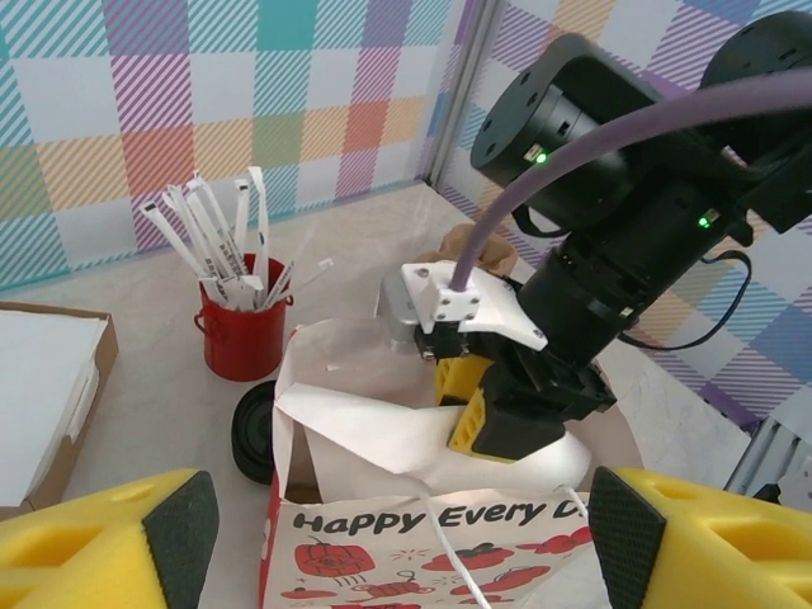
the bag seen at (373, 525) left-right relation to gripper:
Left.
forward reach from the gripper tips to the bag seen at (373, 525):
0.111 m.
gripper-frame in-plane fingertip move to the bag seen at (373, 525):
Left by 0.013 m, down by 0.140 m.
